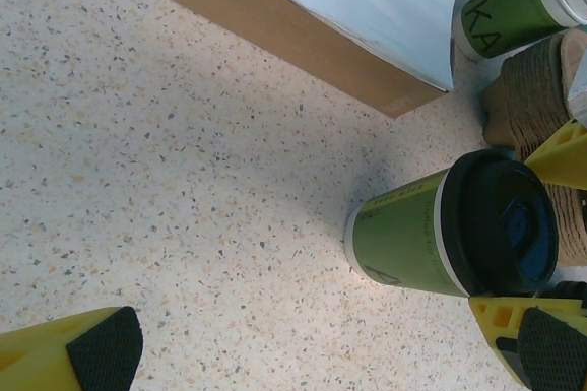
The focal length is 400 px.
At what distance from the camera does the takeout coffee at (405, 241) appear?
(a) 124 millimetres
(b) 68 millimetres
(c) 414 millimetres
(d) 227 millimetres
d

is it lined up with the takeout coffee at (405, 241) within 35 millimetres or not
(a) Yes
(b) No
b

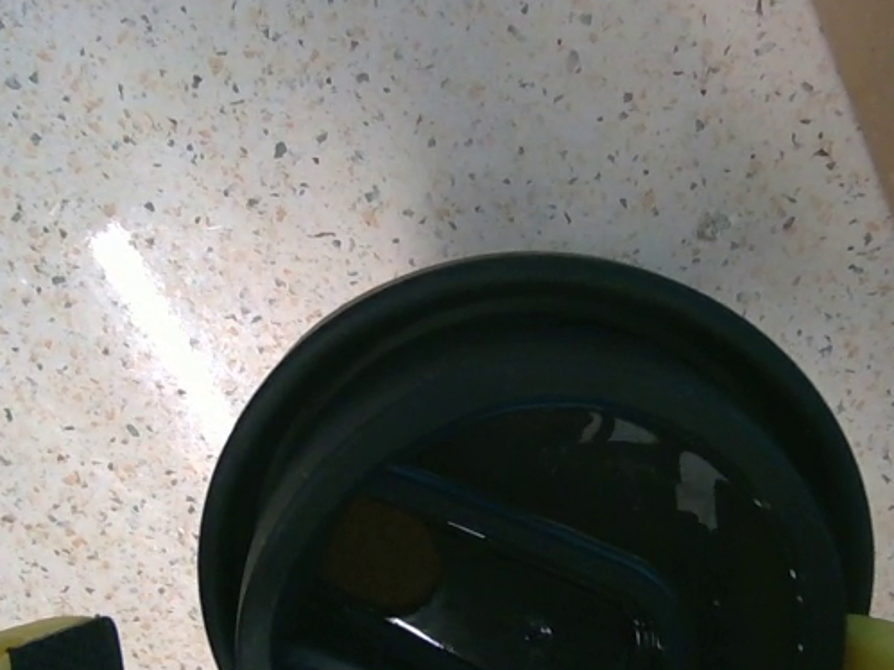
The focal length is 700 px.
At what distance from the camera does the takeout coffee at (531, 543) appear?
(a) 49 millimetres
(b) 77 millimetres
b

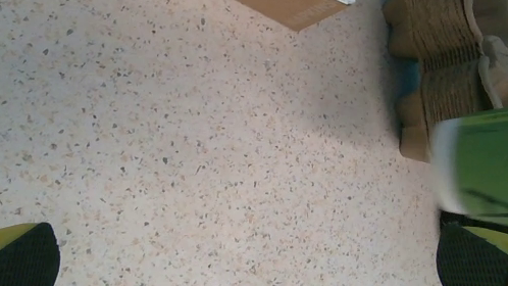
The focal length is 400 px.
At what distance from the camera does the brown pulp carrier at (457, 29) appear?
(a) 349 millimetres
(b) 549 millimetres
a

